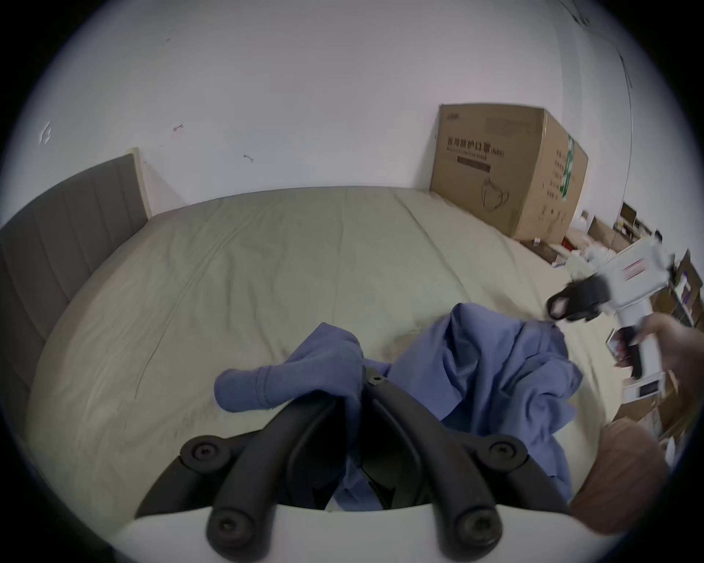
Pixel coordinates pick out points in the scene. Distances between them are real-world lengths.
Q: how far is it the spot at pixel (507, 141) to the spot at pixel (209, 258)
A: 993 millimeters
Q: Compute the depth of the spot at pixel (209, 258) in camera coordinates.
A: 376 millimeters
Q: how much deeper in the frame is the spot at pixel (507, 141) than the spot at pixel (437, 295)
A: 182 millimeters
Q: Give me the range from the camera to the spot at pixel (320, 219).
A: 549 millimeters
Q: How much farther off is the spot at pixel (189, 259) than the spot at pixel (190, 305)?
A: 105 millimeters
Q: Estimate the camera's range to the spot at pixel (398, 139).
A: 857 millimeters
